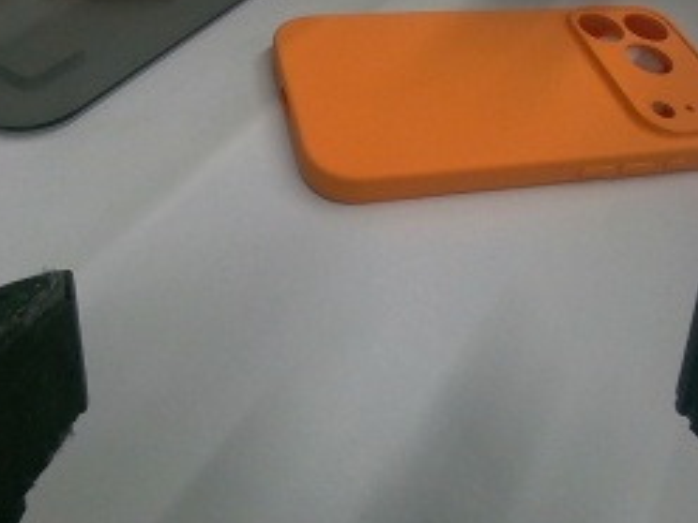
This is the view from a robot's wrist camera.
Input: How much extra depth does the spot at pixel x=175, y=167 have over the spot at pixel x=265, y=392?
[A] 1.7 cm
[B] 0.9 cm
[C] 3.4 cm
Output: [C] 3.4 cm
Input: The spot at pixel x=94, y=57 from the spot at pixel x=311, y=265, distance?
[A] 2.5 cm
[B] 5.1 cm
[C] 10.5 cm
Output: [C] 10.5 cm
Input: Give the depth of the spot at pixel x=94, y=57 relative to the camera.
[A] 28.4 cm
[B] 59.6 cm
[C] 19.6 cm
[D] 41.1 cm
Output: [C] 19.6 cm
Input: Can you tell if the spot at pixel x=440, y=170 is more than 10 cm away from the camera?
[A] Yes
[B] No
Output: [A] Yes
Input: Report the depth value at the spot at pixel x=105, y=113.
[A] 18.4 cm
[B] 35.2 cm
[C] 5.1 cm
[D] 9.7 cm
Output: [A] 18.4 cm
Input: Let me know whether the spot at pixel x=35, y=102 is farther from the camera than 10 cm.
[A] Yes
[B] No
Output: [A] Yes
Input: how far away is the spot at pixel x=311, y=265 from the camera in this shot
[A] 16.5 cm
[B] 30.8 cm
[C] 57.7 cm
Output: [A] 16.5 cm
